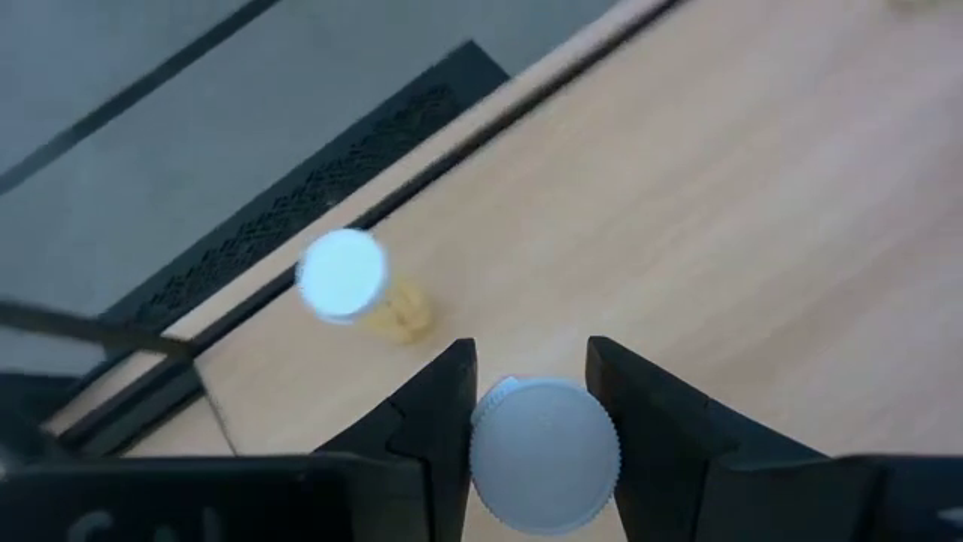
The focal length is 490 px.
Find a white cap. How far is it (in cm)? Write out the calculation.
Pixel: (543, 456)
Opposite edges: (470, 456), (619, 456)
Size in pixels = 619 - 470 = 149 px
Actual size ≈ 2.4 cm
Distance = focal length · actual size / size in pixels = 490 · 2.4 / 149 = 7.9 cm
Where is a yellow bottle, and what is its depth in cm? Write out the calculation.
Pixel: (352, 292)
Opposite edges: (334, 323), (389, 269)
Size in pixels = √((389 - 334)² + (323 - 269)²) = 77 px
Actual size ≈ 2.2 cm
Distance = focal length · actual size / size in pixels = 490 · 2.2 / 77 = 14.0 cm
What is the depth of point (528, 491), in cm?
7.9
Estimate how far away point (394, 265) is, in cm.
20.4
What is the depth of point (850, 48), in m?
0.197
